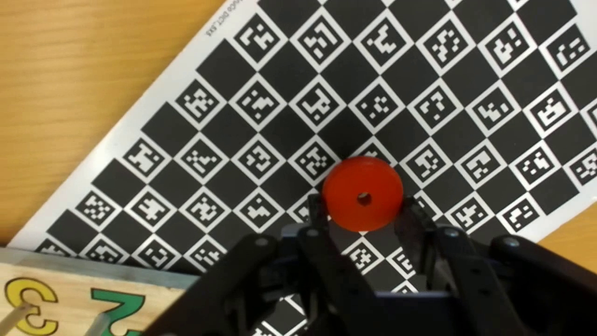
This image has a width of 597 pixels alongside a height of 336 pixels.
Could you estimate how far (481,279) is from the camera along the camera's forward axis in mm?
93

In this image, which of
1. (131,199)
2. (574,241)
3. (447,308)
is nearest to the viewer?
(447,308)

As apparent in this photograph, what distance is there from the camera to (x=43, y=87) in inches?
6.25

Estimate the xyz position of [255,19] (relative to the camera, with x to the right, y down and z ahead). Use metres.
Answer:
(-0.019, -0.065, 0.148)

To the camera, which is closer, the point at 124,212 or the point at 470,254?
the point at 470,254

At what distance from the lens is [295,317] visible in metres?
0.205

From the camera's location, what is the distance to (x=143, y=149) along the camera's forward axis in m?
0.167

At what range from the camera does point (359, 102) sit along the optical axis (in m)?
0.161

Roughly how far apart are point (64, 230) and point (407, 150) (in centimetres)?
18.3

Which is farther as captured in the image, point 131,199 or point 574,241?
point 574,241

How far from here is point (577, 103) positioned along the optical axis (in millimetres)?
164

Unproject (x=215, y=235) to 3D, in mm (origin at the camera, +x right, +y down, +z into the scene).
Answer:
(-46, 35, 184)

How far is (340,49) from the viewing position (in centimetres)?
15.3

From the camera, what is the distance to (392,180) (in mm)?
155

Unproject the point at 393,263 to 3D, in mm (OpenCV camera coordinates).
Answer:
(53, 53, 193)

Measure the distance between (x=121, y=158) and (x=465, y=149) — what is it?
0.560ft

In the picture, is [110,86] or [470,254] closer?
[470,254]

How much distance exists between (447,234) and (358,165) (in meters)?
0.047

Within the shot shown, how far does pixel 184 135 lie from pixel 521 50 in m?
0.161

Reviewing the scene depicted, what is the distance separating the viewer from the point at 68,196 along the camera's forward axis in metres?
0.174

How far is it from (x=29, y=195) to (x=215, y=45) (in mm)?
126

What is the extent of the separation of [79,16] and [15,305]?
0.501 feet

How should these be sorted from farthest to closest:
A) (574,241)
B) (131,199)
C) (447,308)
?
(574,241) → (131,199) → (447,308)
